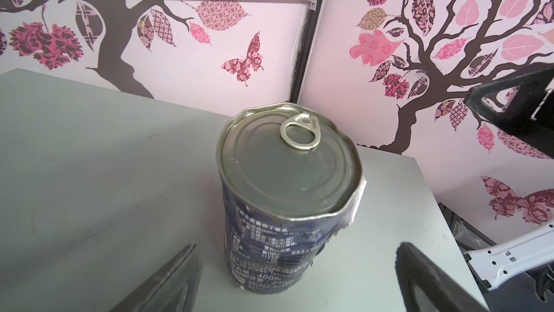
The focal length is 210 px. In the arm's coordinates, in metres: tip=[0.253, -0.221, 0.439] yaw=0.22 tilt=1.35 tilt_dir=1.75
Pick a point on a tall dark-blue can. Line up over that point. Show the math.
Tall dark-blue can: at (292, 179)
Spot straight below the gripper: (273, 308)
Error right in the picture ≈ -0.006 m, ignoring height (the point only appears right of the landing spot because of the viewpoint)
Error up in the picture ≈ 0.023 m
Picture right, in the arm's axes = (cos(yaw), sin(yaw)) = (cos(0.22), sin(0.22)) = (0.976, 0.218)
Picture up, in the arm's axes = (-sin(yaw), cos(yaw)) = (-0.218, 0.976)
Move = error right · picture right + error up · picture up = -0.006 · (0.976, 0.218) + 0.023 · (-0.218, 0.976) = (-0.011, 0.021) m
New position = tip + move = (0.253, -0.221) + (-0.011, 0.021) = (0.242, -0.200) m
Length of the move = √((-0.011)² + 0.021²) = 0.024 m
Already lined up (within 0.02 m)? 0.024 ≥ 0.02, so no
